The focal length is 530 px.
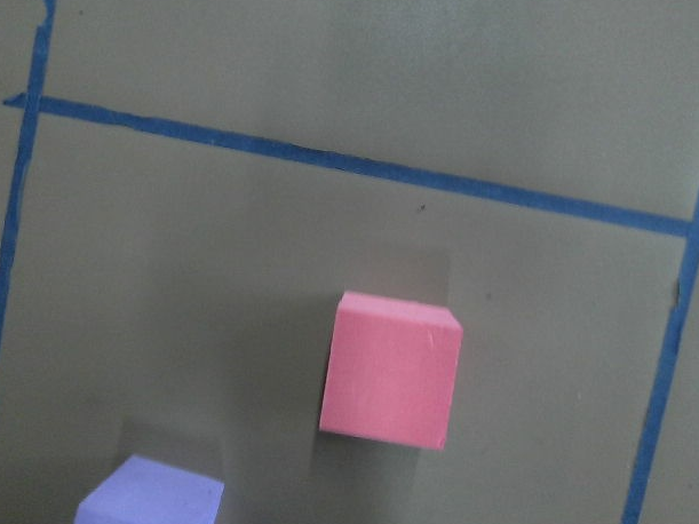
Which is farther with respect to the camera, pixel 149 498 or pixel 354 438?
pixel 354 438

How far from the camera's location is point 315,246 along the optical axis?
31.6 centimetres

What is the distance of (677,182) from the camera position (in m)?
0.301

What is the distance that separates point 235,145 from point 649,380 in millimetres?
281

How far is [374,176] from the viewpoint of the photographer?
0.311m

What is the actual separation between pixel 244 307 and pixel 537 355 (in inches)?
6.96

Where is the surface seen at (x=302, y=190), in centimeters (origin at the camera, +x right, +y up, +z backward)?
(-2.8, 4.3, -31.4)

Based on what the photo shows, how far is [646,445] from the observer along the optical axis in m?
0.311

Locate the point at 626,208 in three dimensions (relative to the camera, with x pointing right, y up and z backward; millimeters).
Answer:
(160, 31, -304)

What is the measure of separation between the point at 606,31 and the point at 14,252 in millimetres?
376

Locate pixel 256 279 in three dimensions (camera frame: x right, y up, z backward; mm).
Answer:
(-56, -11, -319)

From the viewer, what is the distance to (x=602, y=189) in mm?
304

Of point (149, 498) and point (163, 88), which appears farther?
point (163, 88)

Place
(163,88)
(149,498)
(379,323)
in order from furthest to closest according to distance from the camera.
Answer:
1. (163,88)
2. (149,498)
3. (379,323)

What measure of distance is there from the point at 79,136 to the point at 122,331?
12.1 centimetres

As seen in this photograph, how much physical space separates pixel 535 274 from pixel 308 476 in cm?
18.3

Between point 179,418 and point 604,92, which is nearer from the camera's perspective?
point 604,92

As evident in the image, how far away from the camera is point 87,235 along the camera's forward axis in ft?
1.063

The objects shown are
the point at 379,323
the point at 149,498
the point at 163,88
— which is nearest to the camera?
the point at 379,323

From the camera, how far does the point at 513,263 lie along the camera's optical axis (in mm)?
310

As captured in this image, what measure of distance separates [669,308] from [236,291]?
255mm

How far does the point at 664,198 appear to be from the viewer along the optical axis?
302mm

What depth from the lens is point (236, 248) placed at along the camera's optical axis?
31.9 cm
